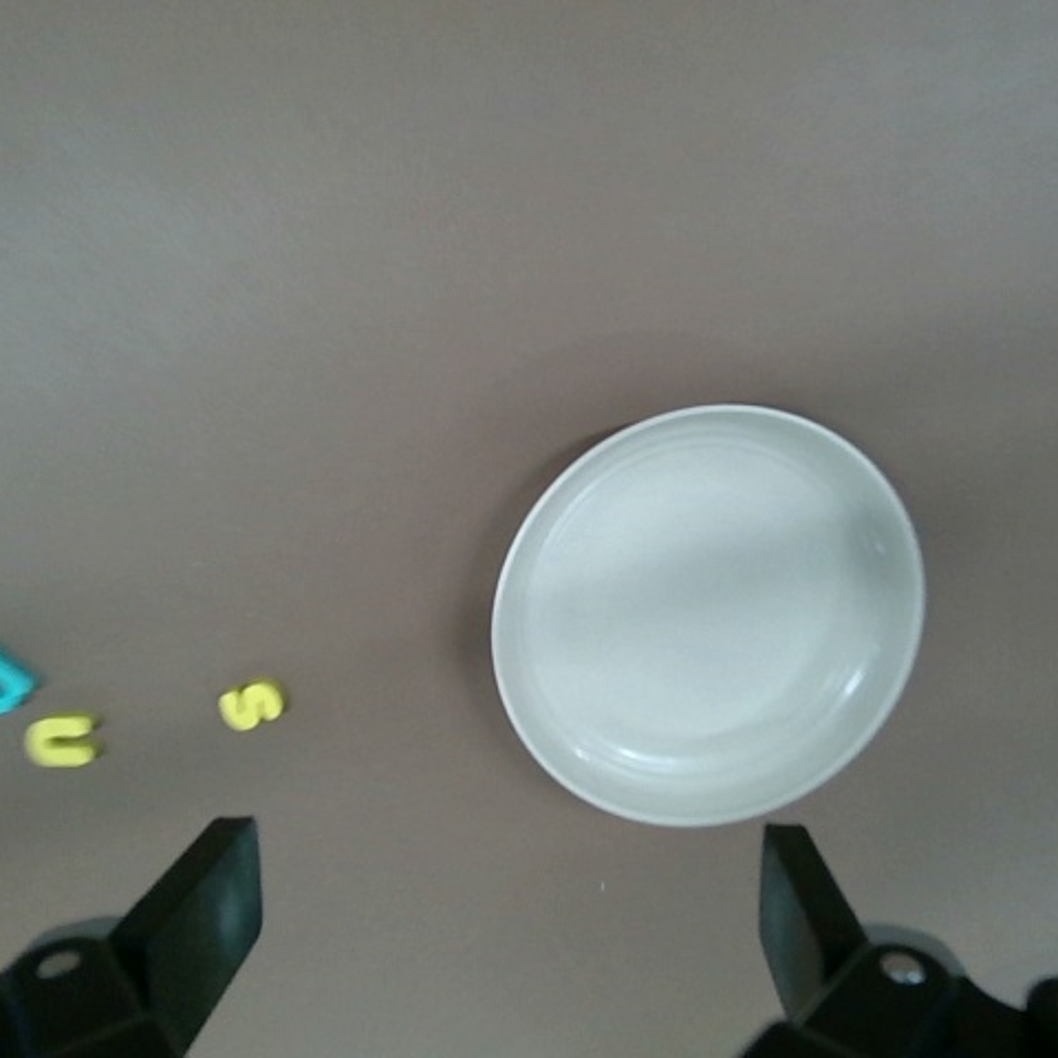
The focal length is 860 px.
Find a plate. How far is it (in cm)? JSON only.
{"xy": [713, 589], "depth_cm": 39.8}
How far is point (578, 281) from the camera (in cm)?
36.1
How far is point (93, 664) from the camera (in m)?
0.38
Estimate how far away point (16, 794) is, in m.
0.39
